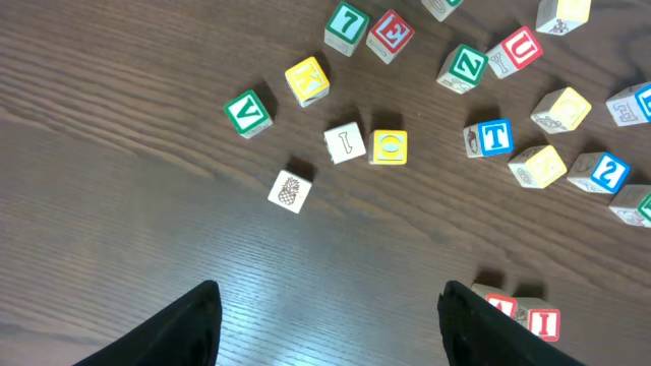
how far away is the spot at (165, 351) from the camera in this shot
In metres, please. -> 0.068 m
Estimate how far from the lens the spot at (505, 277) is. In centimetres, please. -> 33.3 cm
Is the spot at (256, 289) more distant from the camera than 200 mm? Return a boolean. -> True
